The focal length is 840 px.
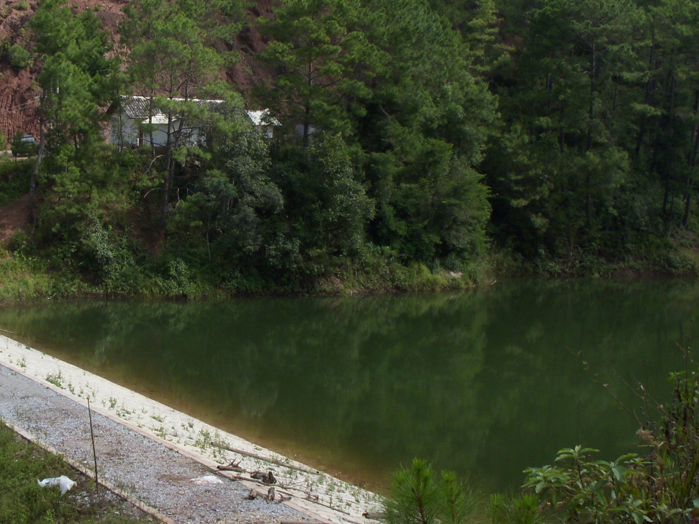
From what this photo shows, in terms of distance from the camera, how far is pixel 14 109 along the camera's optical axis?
38.4 m

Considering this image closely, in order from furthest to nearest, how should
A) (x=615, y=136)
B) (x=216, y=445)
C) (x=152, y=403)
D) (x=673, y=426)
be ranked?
(x=615, y=136) → (x=152, y=403) → (x=216, y=445) → (x=673, y=426)

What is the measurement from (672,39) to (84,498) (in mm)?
40079

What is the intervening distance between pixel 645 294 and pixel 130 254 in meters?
22.2

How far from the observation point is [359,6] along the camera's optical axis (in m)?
34.8

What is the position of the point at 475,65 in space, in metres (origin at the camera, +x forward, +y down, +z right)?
(42.91, -10.03, 6.37)

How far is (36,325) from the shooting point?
24332 mm

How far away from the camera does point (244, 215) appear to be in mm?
31069

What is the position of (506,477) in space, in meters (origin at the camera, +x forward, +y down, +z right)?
(15.20, 3.70, 2.67)

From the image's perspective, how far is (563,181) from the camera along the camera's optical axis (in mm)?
42068

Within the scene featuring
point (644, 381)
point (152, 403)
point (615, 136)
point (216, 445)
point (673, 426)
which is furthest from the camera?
point (615, 136)

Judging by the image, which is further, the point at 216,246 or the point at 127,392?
the point at 216,246

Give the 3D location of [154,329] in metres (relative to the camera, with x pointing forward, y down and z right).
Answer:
(25.62, 2.07, -5.99)

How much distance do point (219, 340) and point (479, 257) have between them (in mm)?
16928

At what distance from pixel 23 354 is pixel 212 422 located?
5229 mm

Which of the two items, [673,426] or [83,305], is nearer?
[673,426]

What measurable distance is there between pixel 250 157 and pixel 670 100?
81.3 ft

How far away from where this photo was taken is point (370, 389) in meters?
21.4

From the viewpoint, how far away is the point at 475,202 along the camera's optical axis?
3641 cm

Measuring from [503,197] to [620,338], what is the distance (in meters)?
13.3

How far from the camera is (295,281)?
108 ft

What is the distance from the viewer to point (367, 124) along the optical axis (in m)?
36.5

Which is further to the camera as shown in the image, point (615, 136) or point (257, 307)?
point (615, 136)
